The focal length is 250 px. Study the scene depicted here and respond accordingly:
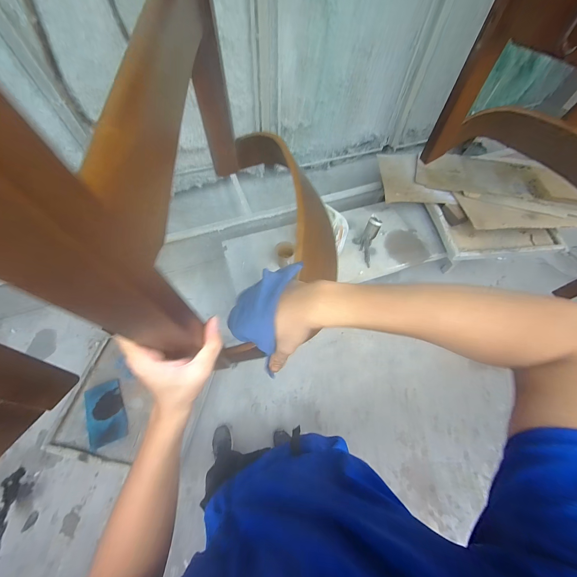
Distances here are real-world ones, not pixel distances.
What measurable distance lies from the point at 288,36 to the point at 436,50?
1.076 meters

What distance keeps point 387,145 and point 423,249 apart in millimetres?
1182

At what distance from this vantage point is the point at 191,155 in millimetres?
1672

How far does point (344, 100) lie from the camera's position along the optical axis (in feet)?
5.631

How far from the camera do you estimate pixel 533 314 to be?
0.744 ft

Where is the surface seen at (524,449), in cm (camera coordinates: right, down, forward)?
(18.0, 12.2, 19.1)

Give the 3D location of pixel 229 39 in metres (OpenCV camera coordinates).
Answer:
(-0.297, -1.256, 1.271)

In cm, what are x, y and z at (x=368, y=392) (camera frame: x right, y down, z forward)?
(46.7, 60.3, 146.2)

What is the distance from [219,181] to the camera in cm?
204.3

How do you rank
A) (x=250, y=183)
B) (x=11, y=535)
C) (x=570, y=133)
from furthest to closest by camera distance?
(x=250, y=183) → (x=11, y=535) → (x=570, y=133)

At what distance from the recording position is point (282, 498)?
14.47 inches

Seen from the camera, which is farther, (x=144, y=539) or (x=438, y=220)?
(x=438, y=220)

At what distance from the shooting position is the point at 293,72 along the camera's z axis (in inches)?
59.03

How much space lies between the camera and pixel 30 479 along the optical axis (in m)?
1.256

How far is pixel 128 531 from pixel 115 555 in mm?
31

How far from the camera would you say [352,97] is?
5.640 feet

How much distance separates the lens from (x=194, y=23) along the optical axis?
336 millimetres

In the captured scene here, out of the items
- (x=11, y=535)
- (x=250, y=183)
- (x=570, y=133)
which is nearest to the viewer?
(x=570, y=133)

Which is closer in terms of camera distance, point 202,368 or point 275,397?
point 202,368

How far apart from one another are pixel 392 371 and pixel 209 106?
5.182ft

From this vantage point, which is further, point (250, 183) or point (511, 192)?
point (250, 183)

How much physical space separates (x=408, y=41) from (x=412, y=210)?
1.033 m

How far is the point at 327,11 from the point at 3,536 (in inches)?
116.78
